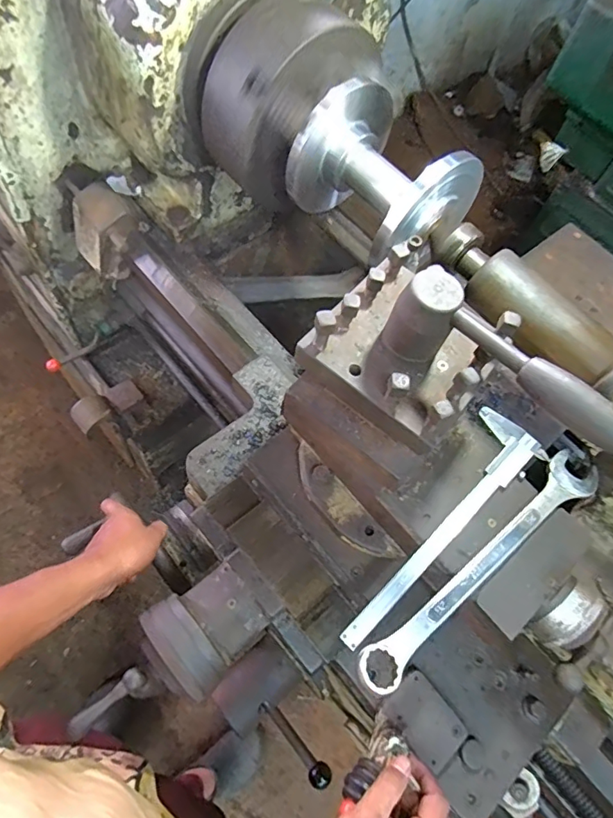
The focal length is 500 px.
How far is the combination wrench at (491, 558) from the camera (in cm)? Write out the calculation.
Edges: (594, 468), (370, 692)
Physical span across the view: about 28.9 cm
Span in pixels = sqrt((594 - 370)^2 + (692 - 468)^2) = 317 px
Depth = focal length * physical span / span in pixels = 500 * 28.9 / 317 = 45.6 cm
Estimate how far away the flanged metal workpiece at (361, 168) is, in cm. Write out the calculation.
Edges: (309, 116), (456, 229)
Physical span across the view: about 21.7 cm
Span in pixels = sqrt((456 - 309)^2 + (229 - 116)^2) = 185 px
Depth = focal length * physical span / span in pixels = 500 * 21.7 / 185 = 58.6 cm
